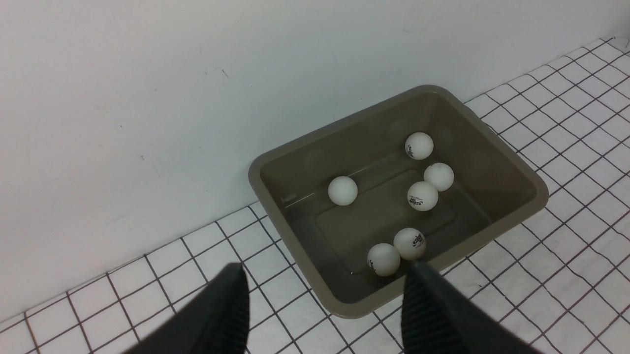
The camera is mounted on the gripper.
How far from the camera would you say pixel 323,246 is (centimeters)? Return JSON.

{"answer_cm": 58}

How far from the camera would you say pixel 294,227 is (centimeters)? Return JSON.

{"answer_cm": 59}

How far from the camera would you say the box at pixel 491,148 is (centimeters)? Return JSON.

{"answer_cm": 57}

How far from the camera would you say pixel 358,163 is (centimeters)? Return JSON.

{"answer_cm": 64}

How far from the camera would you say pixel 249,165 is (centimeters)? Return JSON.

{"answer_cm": 54}

